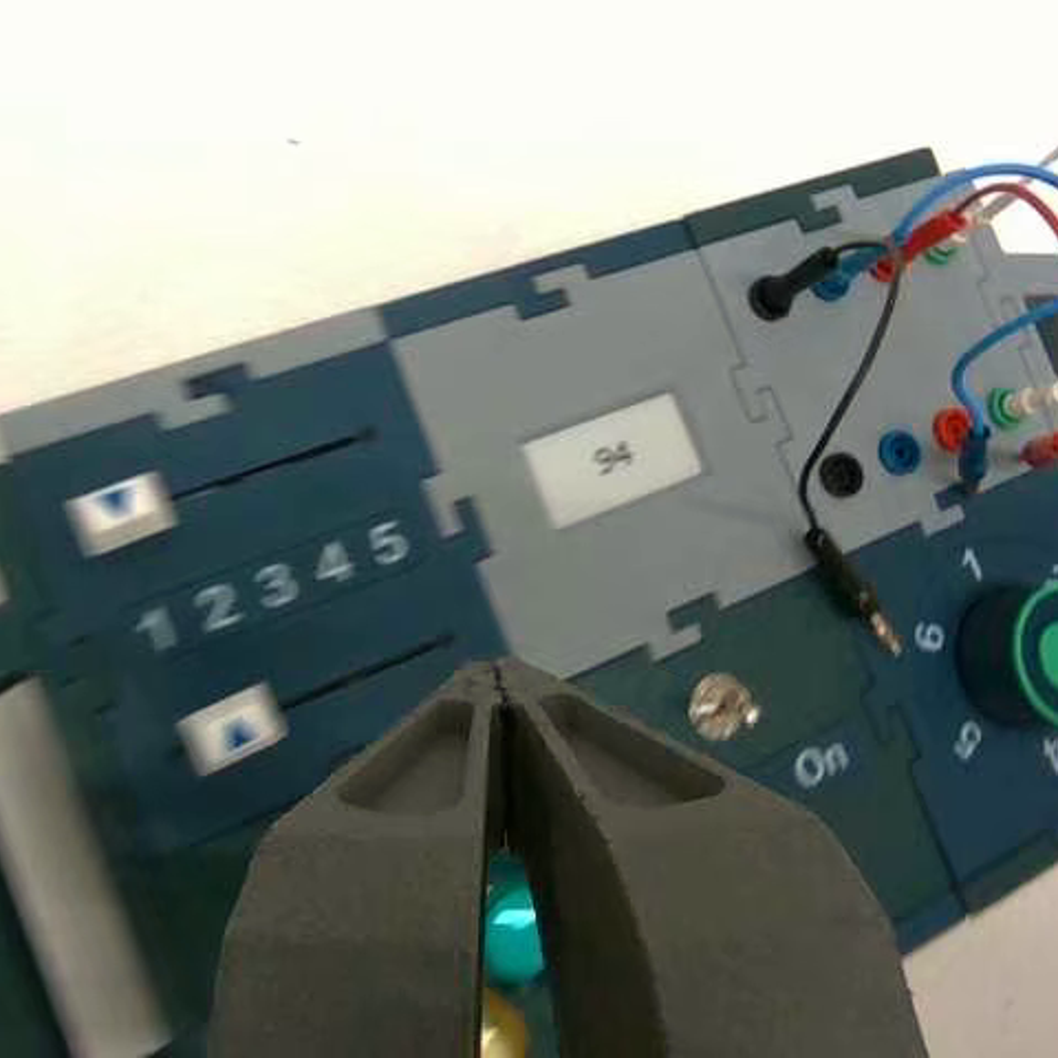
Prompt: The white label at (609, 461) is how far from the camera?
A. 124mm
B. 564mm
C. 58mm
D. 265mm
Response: D

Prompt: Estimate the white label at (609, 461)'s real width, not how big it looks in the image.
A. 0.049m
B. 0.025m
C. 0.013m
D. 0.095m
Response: B

